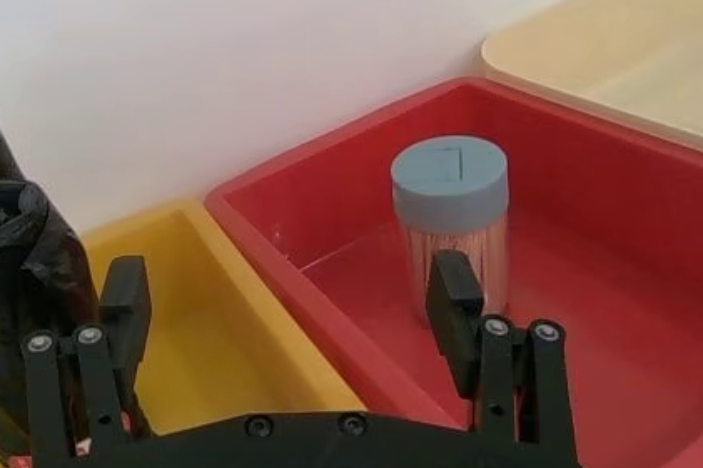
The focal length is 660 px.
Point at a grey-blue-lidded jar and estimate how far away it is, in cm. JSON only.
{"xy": [448, 179], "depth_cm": 28.8}
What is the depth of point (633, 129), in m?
0.32
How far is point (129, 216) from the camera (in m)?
0.34
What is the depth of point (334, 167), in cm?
37.8
